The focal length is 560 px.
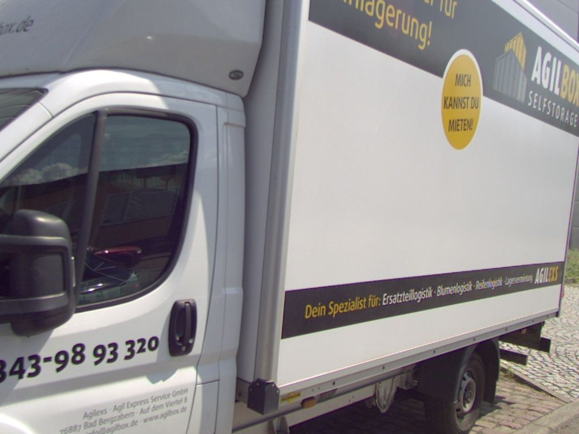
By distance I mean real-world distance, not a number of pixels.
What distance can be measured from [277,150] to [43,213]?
1123mm

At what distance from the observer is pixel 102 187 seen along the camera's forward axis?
6.37 ft

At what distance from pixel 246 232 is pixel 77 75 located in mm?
974

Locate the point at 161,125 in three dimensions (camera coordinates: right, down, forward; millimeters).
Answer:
(-492, -338, 2114)

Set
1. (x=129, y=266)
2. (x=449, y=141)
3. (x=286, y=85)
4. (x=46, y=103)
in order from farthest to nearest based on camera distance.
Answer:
(x=449, y=141) → (x=286, y=85) → (x=129, y=266) → (x=46, y=103)

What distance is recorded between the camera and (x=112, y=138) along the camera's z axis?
6.23 ft

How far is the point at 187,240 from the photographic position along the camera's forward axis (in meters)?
2.19

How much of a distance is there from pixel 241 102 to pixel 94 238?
2.95 ft

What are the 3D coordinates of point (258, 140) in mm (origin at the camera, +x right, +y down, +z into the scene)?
(-147, -338, 2596)

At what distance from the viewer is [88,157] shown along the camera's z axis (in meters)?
1.89

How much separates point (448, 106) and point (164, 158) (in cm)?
206

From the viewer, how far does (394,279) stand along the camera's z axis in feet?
10.3

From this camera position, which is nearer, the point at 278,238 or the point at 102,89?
the point at 102,89

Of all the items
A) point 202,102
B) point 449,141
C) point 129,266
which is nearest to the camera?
point 129,266

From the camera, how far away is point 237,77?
7.97 ft

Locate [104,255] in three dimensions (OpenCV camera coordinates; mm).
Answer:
(-616, 124, 1803)

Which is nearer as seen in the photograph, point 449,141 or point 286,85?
point 286,85

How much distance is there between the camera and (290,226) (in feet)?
8.09

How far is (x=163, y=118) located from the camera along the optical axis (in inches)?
82.3

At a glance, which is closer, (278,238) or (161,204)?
(161,204)

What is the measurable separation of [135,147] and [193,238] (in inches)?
15.9

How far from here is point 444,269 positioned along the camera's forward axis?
3631 millimetres

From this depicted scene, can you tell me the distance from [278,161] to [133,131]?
0.72 m
